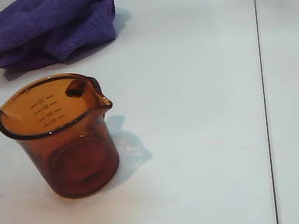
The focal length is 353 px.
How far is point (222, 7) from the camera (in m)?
0.398
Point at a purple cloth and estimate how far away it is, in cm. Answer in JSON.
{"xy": [54, 22], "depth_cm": 34.2}
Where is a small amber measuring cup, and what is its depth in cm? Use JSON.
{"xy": [59, 135], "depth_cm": 19.3}
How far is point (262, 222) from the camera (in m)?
0.201
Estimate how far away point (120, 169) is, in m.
0.247
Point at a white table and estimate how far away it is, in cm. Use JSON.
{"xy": [193, 180], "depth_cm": 22.9}
